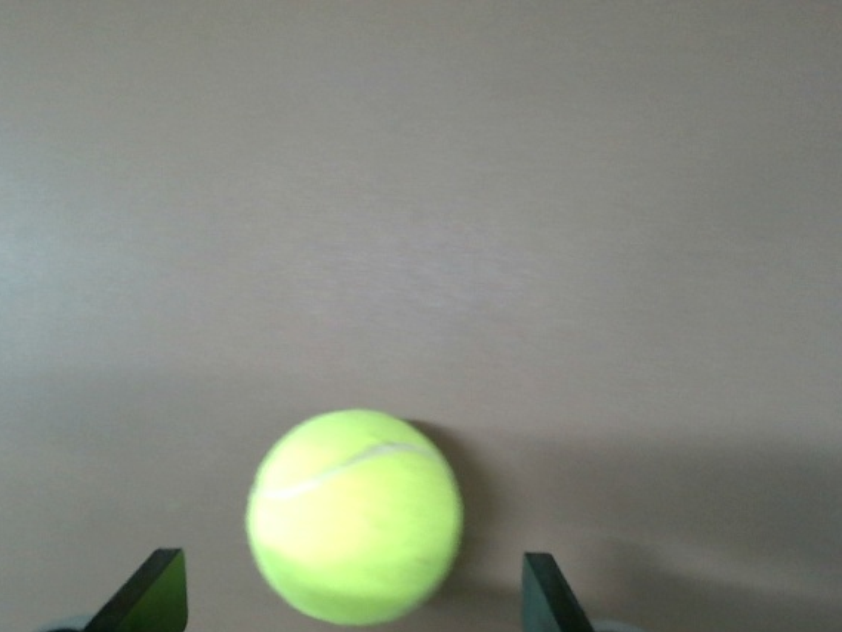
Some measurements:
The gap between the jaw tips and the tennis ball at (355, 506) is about 1.9 cm.
